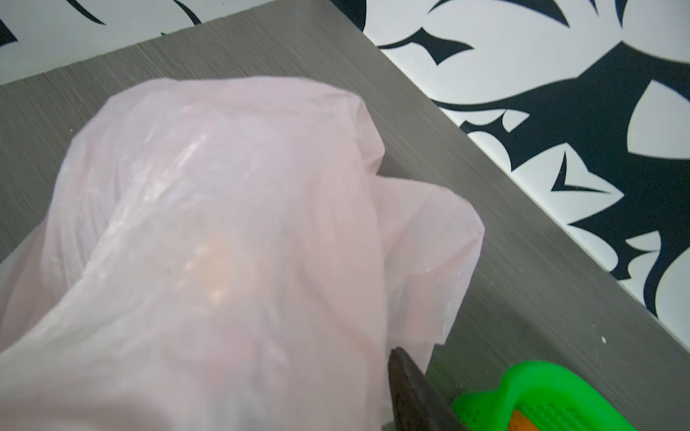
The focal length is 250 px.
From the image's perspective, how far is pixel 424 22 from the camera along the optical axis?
420mm

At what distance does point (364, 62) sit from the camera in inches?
17.24

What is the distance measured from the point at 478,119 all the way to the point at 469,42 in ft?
0.379

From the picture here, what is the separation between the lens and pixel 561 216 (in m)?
0.447

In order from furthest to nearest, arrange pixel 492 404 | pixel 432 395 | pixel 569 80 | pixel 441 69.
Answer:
pixel 441 69 > pixel 569 80 > pixel 492 404 > pixel 432 395

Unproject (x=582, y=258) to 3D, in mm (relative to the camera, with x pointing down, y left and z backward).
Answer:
(64, -374, -407)

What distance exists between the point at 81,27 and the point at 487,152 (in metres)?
0.642

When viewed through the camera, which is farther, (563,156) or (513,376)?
(563,156)

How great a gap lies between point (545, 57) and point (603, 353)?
15.09 inches

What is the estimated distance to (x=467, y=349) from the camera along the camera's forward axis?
29.1cm

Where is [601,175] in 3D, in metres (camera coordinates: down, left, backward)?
(-0.055, -0.383, -0.388)

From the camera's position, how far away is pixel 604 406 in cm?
20.5

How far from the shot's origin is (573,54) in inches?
13.29

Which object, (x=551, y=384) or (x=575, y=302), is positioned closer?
(x=551, y=384)

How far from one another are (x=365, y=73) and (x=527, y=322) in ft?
1.387

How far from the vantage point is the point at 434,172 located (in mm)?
387

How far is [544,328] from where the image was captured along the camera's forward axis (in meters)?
0.334

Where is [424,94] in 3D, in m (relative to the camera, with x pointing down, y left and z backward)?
(-0.217, -0.152, -0.480)

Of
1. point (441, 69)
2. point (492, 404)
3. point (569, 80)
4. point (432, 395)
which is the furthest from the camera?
point (441, 69)

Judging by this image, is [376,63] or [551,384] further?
[376,63]

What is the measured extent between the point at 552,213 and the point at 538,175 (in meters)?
0.071

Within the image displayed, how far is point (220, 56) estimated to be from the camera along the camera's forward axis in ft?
1.160

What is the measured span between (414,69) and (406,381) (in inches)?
19.98
